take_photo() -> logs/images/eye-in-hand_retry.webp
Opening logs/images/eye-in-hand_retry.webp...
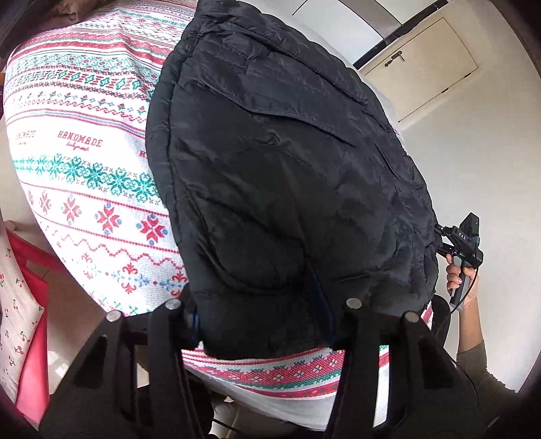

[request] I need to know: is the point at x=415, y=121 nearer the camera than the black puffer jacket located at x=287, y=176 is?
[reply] No.
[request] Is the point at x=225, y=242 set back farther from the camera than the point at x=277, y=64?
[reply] No.
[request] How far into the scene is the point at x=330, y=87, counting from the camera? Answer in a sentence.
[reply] The distance between the camera and the point at x=330, y=87 comes out to 22.5 cm.
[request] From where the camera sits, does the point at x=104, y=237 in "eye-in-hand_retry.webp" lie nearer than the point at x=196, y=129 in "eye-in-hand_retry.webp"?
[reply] Yes.
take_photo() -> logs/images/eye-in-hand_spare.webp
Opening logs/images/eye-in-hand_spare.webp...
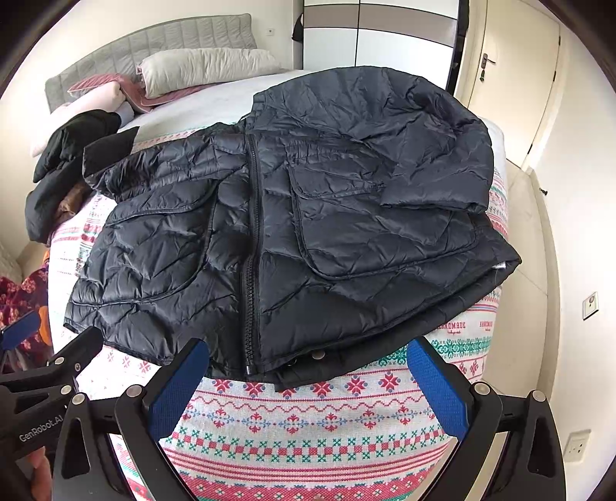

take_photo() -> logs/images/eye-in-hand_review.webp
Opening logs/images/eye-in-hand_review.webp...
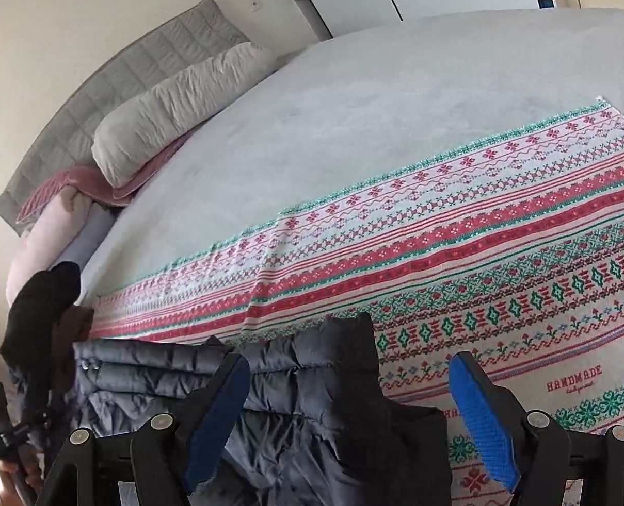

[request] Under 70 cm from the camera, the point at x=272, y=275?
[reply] Yes.
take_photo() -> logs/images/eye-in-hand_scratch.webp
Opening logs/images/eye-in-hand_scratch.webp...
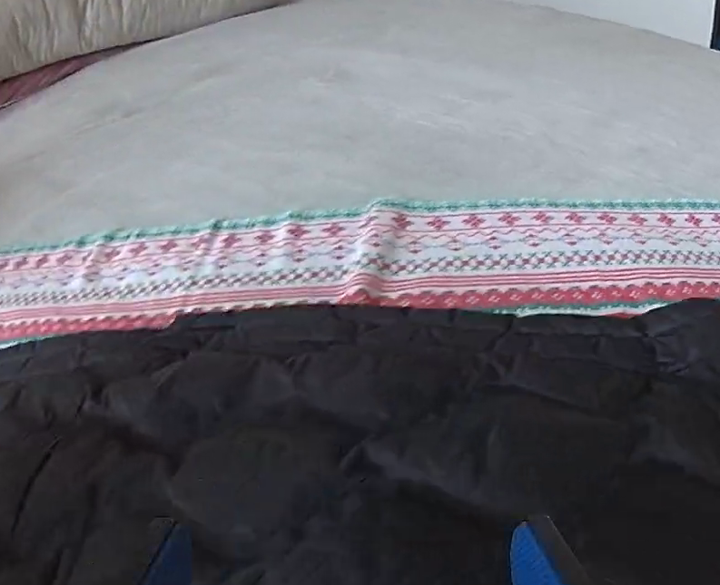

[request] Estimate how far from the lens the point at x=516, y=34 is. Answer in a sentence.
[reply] The distance between the lens and the point at x=516, y=34 is 92.2 cm.
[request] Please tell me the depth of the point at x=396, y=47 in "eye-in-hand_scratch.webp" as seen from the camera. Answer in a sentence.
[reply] The depth of the point at x=396, y=47 in "eye-in-hand_scratch.webp" is 87.2 cm.
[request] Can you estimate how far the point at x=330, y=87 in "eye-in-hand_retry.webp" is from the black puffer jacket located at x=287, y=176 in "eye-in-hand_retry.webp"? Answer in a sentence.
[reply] distance from the black puffer jacket located at x=287, y=176 in "eye-in-hand_retry.webp" to the point at x=330, y=87 in "eye-in-hand_retry.webp" is roughly 18.3 cm
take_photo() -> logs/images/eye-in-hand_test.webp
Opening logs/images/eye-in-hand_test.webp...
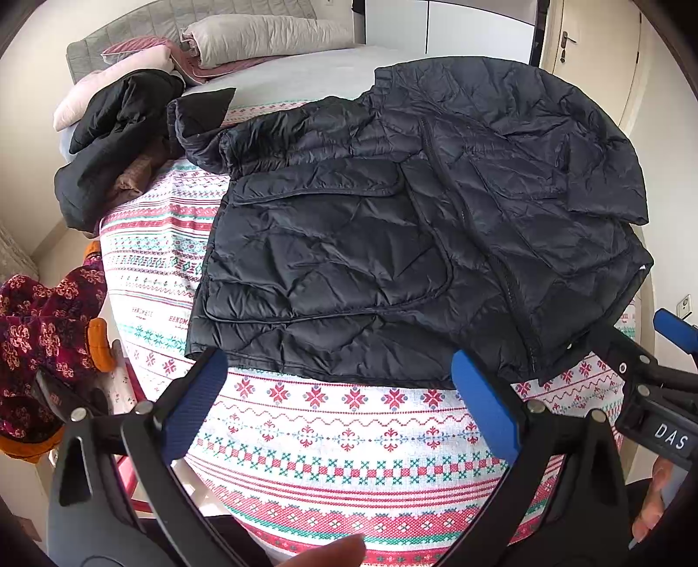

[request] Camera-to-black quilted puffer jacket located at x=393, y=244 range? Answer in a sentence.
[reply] The black quilted puffer jacket located at x=393, y=244 is at a depth of 21.1 cm.
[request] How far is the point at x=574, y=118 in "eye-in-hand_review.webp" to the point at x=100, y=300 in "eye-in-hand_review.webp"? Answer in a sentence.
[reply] The direct distance between the point at x=574, y=118 in "eye-in-hand_review.webp" and the point at x=100, y=300 in "eye-in-hand_review.webp" works out to 99.5 cm.
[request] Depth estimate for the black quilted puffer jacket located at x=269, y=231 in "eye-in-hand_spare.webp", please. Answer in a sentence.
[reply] The estimated depth of the black quilted puffer jacket located at x=269, y=231 in "eye-in-hand_spare.webp" from the camera is 25.0 cm.
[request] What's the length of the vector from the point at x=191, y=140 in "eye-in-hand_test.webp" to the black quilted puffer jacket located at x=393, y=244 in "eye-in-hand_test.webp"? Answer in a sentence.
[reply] The real-world distance between the point at x=191, y=140 in "eye-in-hand_test.webp" and the black quilted puffer jacket located at x=393, y=244 in "eye-in-hand_test.webp" is approximately 28.3 cm.
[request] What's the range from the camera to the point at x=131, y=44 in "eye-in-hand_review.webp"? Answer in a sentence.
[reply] The point at x=131, y=44 in "eye-in-hand_review.webp" appears at a camera distance of 128.4 cm.
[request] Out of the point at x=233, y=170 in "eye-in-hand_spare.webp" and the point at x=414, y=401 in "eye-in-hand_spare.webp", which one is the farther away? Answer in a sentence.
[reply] Seen from the camera, of the point at x=233, y=170 in "eye-in-hand_spare.webp" and the point at x=414, y=401 in "eye-in-hand_spare.webp" the further one is the point at x=233, y=170 in "eye-in-hand_spare.webp".
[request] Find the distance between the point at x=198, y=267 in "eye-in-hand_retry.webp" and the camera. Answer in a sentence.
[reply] Relative to the camera, the point at x=198, y=267 in "eye-in-hand_retry.webp" sits at a depth of 8.6 cm.
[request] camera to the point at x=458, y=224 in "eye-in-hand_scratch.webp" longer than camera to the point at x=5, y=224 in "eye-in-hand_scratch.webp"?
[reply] No.
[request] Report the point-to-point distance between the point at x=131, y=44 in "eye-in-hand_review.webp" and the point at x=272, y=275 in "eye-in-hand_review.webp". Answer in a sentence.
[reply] As the crow flies, the point at x=131, y=44 in "eye-in-hand_review.webp" to the point at x=272, y=275 in "eye-in-hand_review.webp" is 181.9 cm.
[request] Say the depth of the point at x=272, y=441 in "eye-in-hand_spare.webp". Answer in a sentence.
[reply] The point at x=272, y=441 in "eye-in-hand_spare.webp" is at a depth of 13.2 cm.
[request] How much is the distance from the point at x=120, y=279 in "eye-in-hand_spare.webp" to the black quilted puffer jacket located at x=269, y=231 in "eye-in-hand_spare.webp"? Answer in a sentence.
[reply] A straight line from the point at x=120, y=279 in "eye-in-hand_spare.webp" to the black quilted puffer jacket located at x=269, y=231 in "eye-in-hand_spare.webp" would be 17.2 cm long.
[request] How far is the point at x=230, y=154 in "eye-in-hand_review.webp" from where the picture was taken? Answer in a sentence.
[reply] The point at x=230, y=154 in "eye-in-hand_review.webp" is at a depth of 75.5 cm.
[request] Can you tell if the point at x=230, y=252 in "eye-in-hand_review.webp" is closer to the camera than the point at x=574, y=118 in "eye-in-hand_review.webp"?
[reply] No.
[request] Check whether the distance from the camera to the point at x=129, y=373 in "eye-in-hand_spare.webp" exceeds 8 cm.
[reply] Yes.
